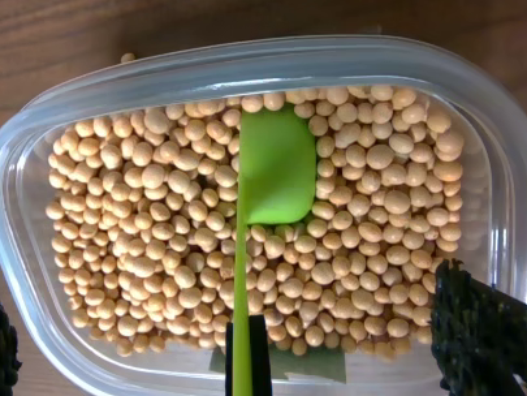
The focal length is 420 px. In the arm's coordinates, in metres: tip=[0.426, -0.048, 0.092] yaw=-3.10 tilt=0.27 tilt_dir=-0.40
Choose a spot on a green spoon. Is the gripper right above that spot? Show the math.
Green spoon: at (276, 197)
Spot straight below the gripper: (245, 227)
Error right in the picture ~ 0.011 m
Error up in the picture ~ 0.014 m
Picture right, in the arm's axes = (cos(yaw), sin(yaw)) = (cos(-3.10), sin(-3.10)) = (-0.999, -0.042)
Picture up, in the arm's axes = (-sin(yaw), cos(yaw)) = (0.042, -0.999)
Move = error right * picture right + error up * picture up = 0.011 * (-0.999, -0.042) + 0.014 * (0.042, -0.999) = (-0.010, -0.014) m
New position = tip + move = (0.426, -0.048) + (-0.010, -0.014) = (0.416, -0.062) m
Distance to move = sqrt((-0.010)**2 + (-0.014)**2) = 0.017 m
Lined up (within 0.02 m)? 0.017 < 0.02, so yes
